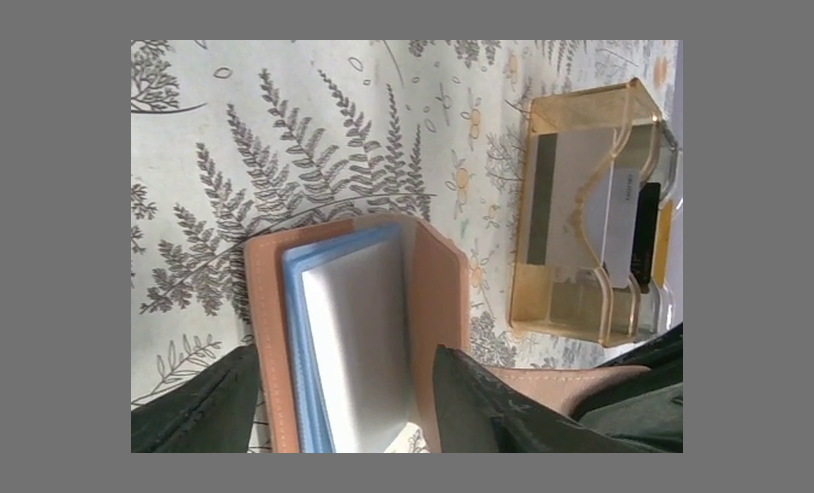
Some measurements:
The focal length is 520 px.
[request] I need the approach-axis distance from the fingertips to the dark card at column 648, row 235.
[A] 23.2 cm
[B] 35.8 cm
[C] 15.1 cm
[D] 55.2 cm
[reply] A
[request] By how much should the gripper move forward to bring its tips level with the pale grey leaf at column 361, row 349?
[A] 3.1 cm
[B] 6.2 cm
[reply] A
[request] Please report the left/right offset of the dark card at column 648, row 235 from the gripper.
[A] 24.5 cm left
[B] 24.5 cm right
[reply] B
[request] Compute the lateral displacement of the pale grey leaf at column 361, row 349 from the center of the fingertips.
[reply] 0.4 cm right.
